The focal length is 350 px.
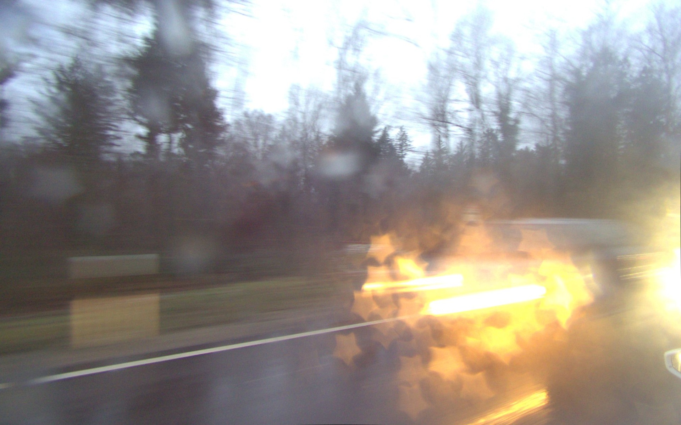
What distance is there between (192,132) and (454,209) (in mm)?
17039

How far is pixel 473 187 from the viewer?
71.9ft

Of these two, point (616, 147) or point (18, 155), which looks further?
point (616, 147)

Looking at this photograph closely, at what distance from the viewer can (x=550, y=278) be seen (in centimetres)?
467

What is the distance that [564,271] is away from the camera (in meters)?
4.68

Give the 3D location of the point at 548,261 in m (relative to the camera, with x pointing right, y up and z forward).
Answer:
(2.88, -0.62, 4.90)

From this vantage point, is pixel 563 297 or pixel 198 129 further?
pixel 198 129

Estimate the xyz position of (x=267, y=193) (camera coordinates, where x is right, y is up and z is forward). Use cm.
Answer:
(-317, 89, 1467)

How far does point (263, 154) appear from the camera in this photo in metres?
15.5

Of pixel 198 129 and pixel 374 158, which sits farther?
pixel 374 158

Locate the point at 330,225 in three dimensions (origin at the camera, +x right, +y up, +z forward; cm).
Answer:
(-99, -74, 2634)

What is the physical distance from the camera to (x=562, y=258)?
4.87 meters

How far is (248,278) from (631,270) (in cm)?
802

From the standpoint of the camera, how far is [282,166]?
40.5 m

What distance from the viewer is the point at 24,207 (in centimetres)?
1412

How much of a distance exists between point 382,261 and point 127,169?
14358mm

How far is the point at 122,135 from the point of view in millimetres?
18647

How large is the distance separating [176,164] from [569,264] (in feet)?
65.1

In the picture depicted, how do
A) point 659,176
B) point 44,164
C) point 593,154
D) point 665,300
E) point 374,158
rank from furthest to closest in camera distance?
point 374,158 > point 659,176 > point 593,154 > point 44,164 > point 665,300

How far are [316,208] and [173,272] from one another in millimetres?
16254

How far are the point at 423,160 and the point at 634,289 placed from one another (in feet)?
54.2

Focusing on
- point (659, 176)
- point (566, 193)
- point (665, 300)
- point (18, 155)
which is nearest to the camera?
point (665, 300)

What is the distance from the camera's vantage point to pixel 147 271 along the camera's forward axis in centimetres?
844
